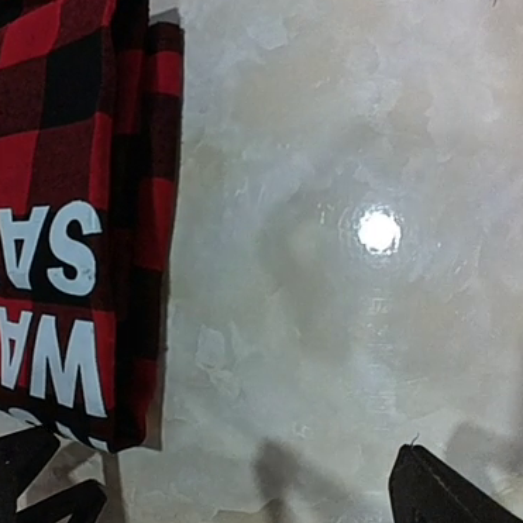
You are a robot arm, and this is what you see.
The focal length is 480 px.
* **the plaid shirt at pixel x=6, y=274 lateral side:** left
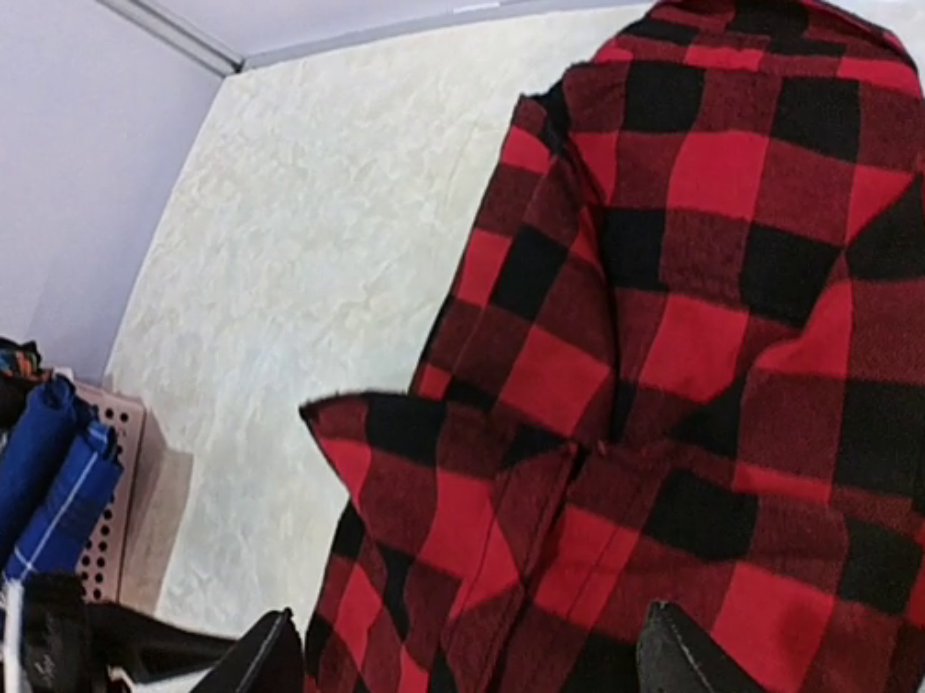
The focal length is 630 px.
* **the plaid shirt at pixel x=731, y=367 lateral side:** right
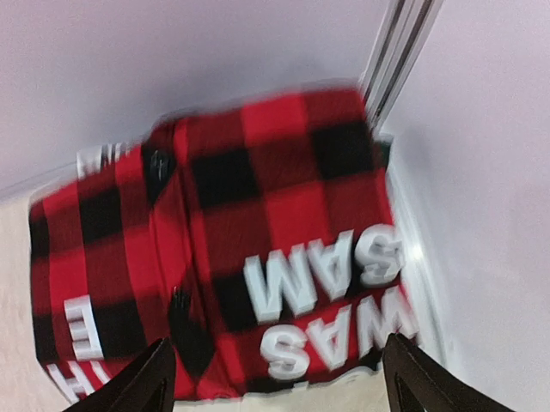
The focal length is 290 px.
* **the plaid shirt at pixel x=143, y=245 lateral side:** left
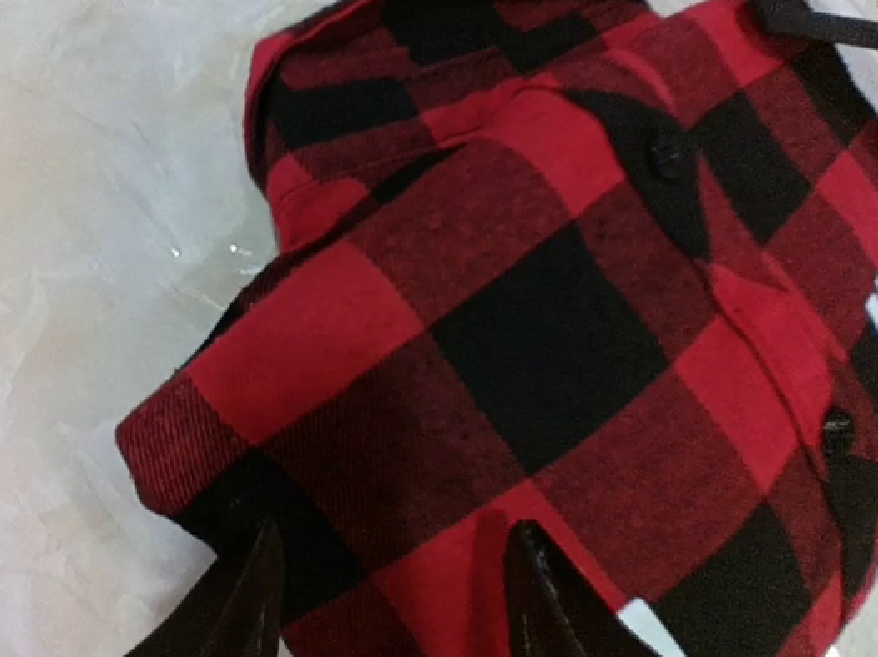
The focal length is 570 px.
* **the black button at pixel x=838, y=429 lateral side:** right
